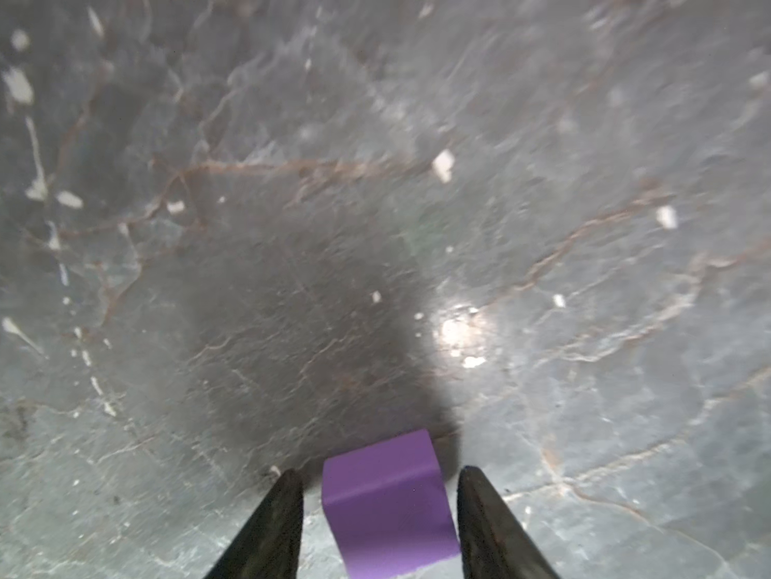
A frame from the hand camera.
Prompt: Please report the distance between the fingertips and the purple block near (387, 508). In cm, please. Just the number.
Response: 0.7

